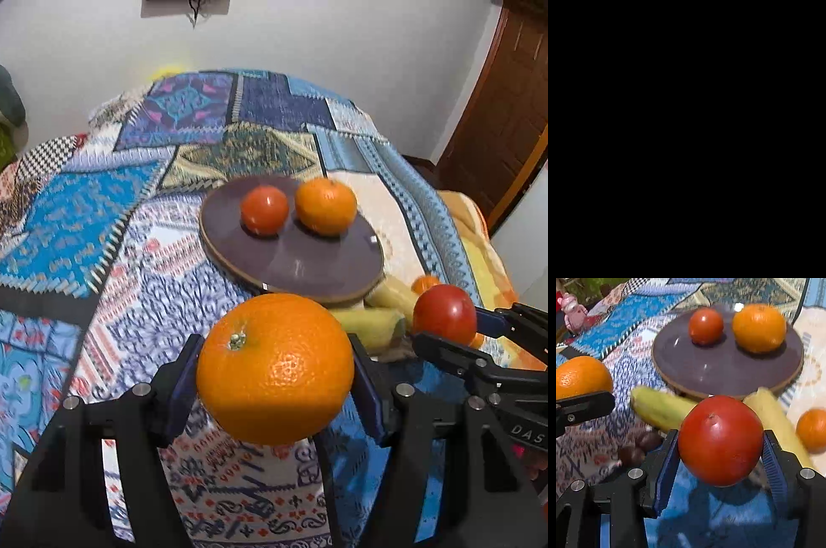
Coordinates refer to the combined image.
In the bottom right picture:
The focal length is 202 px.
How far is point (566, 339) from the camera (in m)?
0.754
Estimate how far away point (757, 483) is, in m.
0.150
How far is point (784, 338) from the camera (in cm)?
23.4
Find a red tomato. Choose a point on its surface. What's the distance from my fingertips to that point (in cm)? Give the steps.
Where the fingertips would meet: at (720, 442), depth ≈ 12.9 cm
Red tomato: at (720, 441), depth ≈ 9.2 cm
Ahead = object depth - fingertip depth = 9.2 - 12.9 = -3.7 cm
Right of the fingertips ≈ 0.0 cm
Down from the fingertips ≈ -1.1 cm
Straight-line distance = √(ahead² + right² + down²) = √((-3.7)² + 0.0² + (-1.1)²) = 3.9 cm
